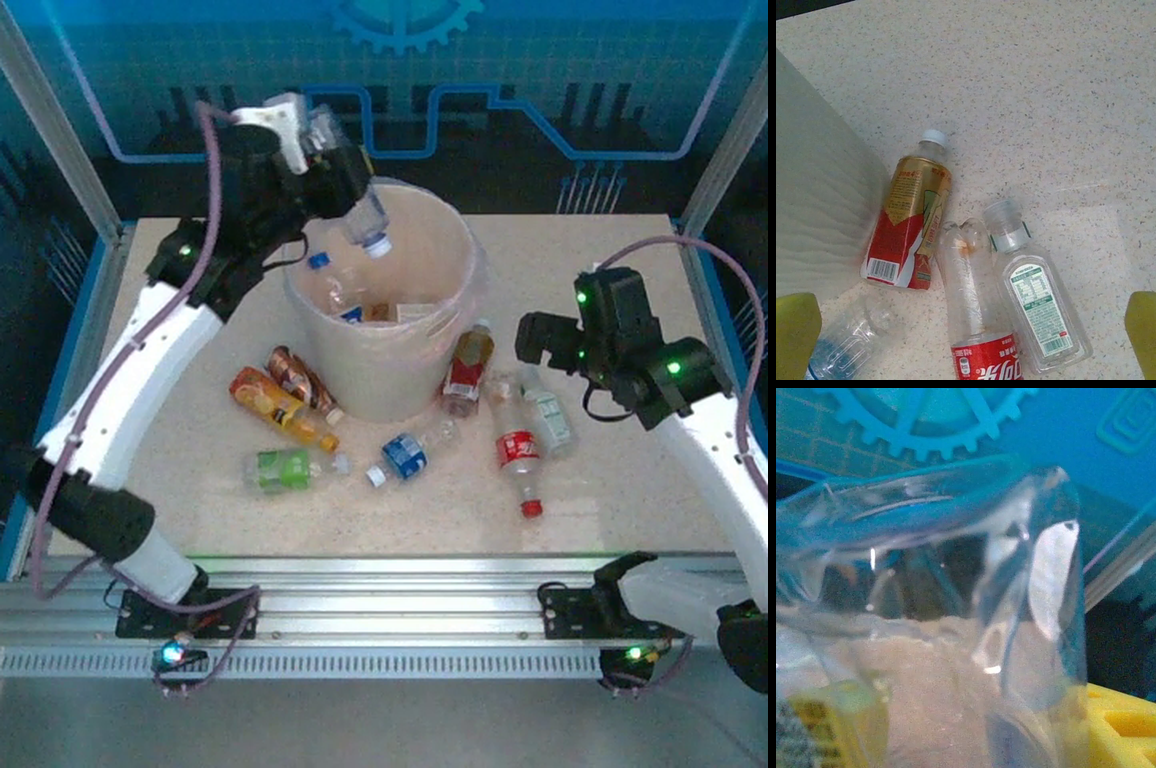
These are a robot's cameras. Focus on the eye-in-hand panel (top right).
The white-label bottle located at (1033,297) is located 20.1 centimetres from the end effector's fingertips.
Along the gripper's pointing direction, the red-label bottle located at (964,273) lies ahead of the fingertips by 17.1 centimetres.
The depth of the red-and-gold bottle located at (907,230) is 30.6 centimetres.
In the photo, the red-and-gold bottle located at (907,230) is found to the left of the gripper.
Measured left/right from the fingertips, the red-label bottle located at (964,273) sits 0.5 centimetres left.
